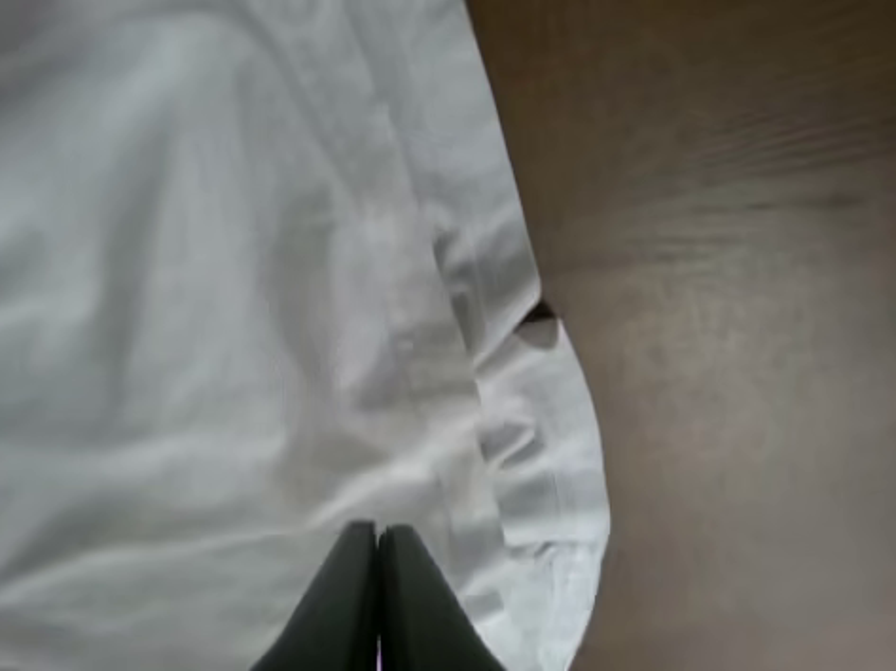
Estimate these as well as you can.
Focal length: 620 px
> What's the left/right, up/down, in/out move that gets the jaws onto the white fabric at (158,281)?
7.2 centimeters left, then 0.2 centimeters up, then 11.5 centimeters forward
